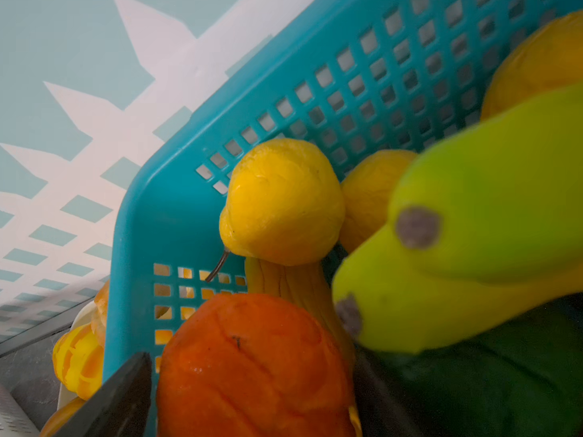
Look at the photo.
* **gripper nearer the blue basket located at column 174, row 196 vs the orange toy fruit located at column 249, row 394:** the orange toy fruit
* **tool tip to the yellow pear located at column 282, row 200:** 6.0 centimeters
